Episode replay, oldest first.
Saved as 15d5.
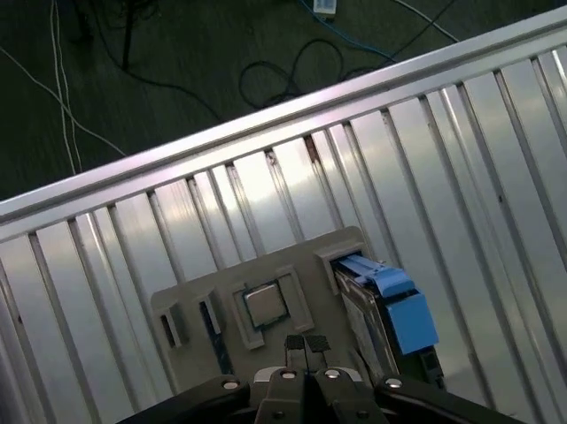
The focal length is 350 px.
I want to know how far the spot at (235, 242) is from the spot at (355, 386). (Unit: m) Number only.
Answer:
0.241
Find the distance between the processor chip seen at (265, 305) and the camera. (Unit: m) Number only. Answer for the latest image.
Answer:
0.317
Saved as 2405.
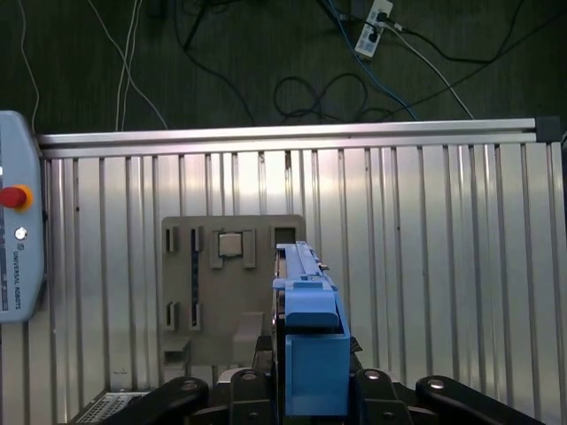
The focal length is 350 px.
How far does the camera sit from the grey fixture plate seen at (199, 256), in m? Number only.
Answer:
0.513
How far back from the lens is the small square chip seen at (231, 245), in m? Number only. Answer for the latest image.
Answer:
0.506
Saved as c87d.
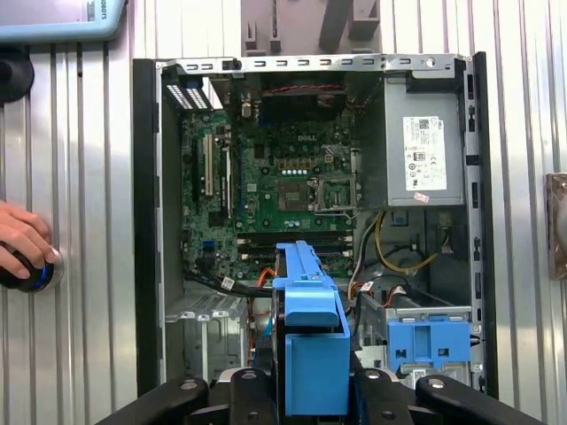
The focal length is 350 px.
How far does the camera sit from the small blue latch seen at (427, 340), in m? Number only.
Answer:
0.352
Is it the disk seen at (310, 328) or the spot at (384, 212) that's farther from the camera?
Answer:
spot at (384, 212)
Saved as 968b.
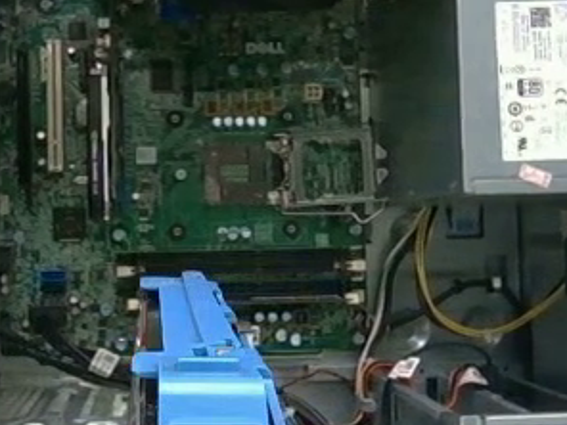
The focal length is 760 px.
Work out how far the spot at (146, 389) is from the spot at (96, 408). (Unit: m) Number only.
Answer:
0.294
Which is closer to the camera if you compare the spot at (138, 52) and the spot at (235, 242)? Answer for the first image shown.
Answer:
spot at (235, 242)
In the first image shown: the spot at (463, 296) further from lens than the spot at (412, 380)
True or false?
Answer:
true
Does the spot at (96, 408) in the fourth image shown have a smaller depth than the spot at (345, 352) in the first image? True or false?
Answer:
false
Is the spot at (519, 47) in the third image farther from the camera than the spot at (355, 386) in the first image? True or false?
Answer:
true
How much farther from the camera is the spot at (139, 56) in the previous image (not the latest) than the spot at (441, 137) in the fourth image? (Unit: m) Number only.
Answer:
0.119
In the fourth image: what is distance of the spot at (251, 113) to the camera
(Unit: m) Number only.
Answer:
0.508
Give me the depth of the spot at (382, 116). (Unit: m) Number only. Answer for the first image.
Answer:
0.349
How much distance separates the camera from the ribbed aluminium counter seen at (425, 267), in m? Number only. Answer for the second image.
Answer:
0.526
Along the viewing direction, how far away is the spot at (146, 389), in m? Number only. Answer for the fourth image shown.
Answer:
0.126
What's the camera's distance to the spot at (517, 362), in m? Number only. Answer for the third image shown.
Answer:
0.520
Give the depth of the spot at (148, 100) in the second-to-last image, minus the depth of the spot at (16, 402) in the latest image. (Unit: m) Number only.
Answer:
-0.066
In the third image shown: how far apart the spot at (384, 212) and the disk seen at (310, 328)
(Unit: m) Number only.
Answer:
0.399
